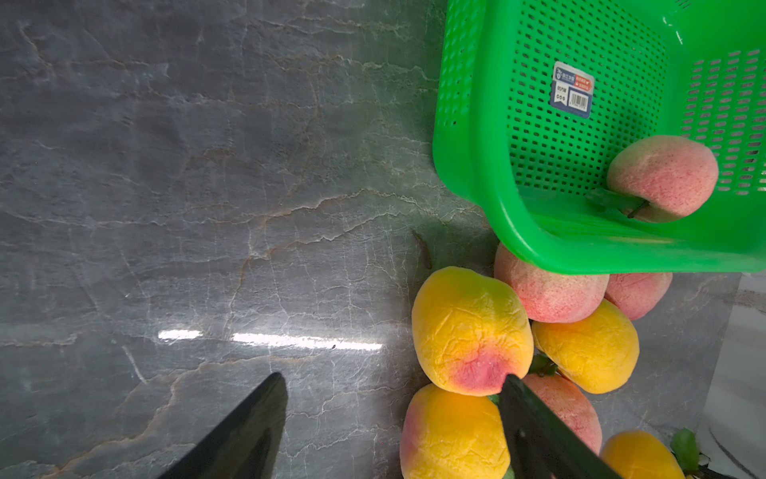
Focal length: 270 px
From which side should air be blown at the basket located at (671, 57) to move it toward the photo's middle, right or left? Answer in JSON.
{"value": "right"}
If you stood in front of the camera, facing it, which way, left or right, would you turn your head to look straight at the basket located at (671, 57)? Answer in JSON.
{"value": "left"}
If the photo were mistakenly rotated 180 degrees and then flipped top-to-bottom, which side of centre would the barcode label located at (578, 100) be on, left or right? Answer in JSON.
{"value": "left"}
